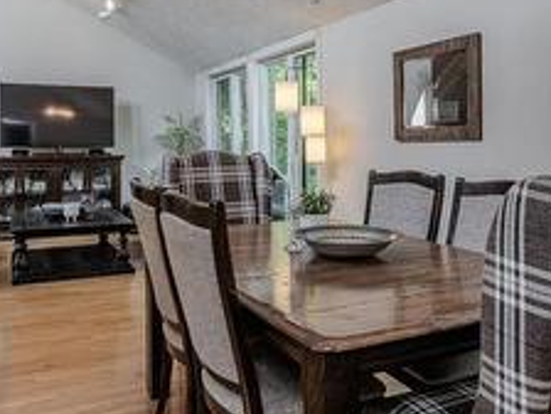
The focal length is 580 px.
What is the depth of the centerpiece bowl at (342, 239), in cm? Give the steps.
Edges: (299, 235), (396, 238)
Actual size ≈ 31.6 cm
Apparent size = √((396 - 299)² + (238 - 235)²) = 97 px
Depth = focal length × actual size / apparent size = 580 × 31.6 / 97 = 188.9 cm
